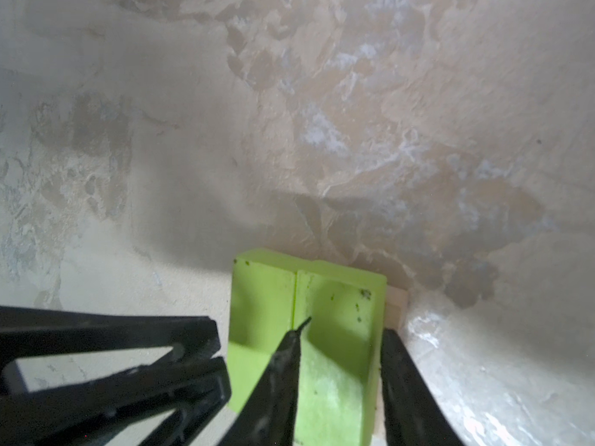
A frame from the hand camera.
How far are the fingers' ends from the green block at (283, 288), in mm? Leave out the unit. 28
